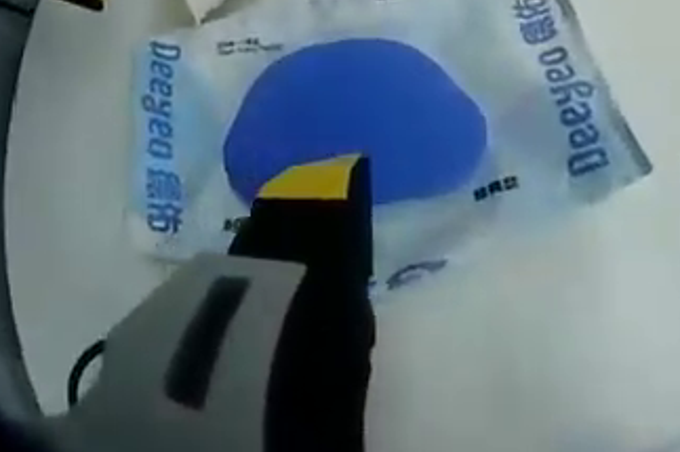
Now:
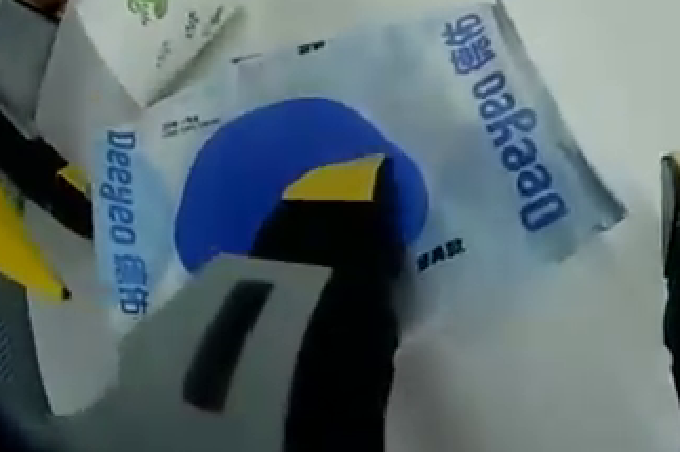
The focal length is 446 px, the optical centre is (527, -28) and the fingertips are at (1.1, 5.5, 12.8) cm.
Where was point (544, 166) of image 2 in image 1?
[594, 126]
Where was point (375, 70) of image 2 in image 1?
[449, 26]
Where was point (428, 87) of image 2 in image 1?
[498, 48]
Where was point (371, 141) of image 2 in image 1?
[443, 87]
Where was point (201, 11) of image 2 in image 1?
out of view
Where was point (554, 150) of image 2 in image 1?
[604, 116]
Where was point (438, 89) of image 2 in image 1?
[508, 52]
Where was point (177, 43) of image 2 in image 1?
out of view
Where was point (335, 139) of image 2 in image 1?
[407, 82]
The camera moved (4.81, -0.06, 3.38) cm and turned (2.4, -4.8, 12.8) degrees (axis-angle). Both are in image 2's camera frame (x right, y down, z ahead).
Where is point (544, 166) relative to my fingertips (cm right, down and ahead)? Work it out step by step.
In image 1: (594, 126)
Lens distortion: small
With the camera's turn undone = (594, 126) rotated by (-2.4, 4.8, -12.8) degrees = (670, 127)
Parallax in x = 670 − 544 = 126 px
Pixels from centre = 670 − 527 = 143 px
Depth = (focal length × move right − pixels from centre × move ahead) / parallax = (446 × 4.81 − 143 × 3.38) / 126 = (2145.26 − 483.34) / 126 = 1661.92 / 126 = 13.2 cm
Right of the camera ≈ 0.5 cm
Down from the camera ≈ 6.2 cm
Offset = (right, down, depth) − fingertips = (0.5, 6.2, 13.2) − (1.1, 5.5, 12.8) = (-0.6, 0.7, 0.4) cm
Between the fingers? maybe
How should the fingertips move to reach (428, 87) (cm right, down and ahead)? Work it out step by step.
In image 1: (498, 48)
Lens distortion: small
With the camera's turn undone = (498, 48) rotated by (-2.4, 4.8, -12.8) degrees = (555, 68)
Parallax in x = 555 − 428 = 127 px
Pixels from centre = 555 − 527 = 28 px
Depth = (focal length × move right − pixels from centre × move ahead) / parallax = (446 × 4.81 − 28 × 3.38) / 127 = (2145.26 − 94.64) / 127 = 2050.62 / 127 = 16.1 cm
Right of the camera ≈ -3.7 cm
Down from the camera ≈ 4.3 cm
Offset = (right, down, depth) − fingertips = (-3.7, 4.3, 16.1) − (1.1, 5.5, 12.8) = (-4.8, -1.2, 3.3) cm
Between the fingers? no
